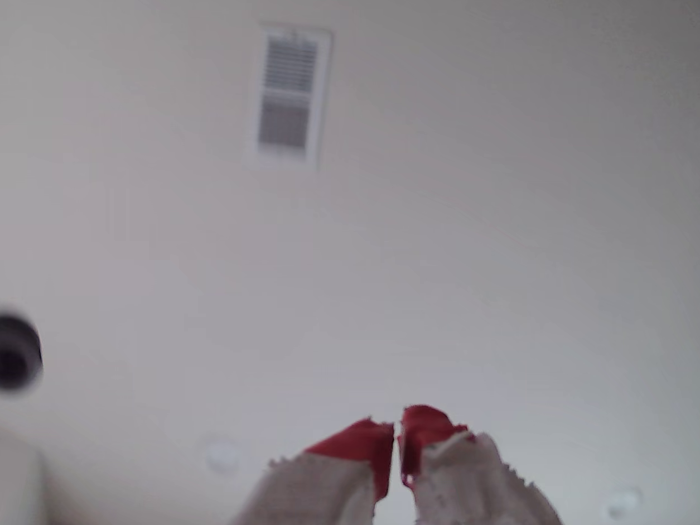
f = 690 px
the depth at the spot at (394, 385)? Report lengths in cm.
It's about 161.1 centimeters away.
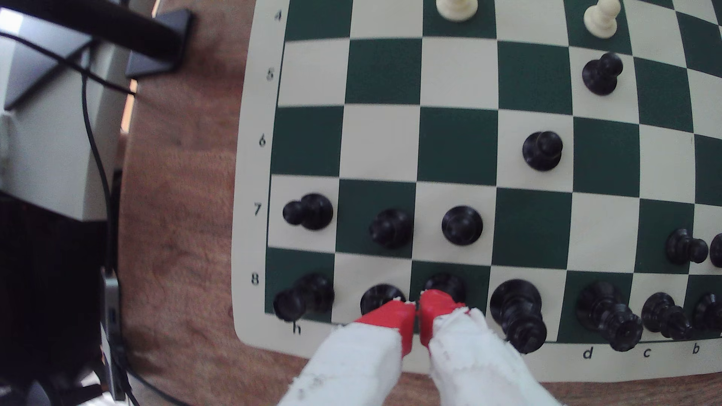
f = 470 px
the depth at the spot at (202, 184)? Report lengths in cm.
It's about 23.1 centimeters away.
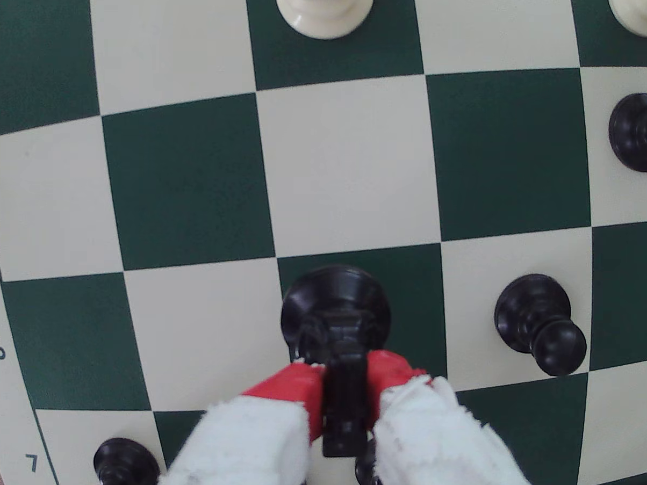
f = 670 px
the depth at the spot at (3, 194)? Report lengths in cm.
It's about 14.7 centimeters away.
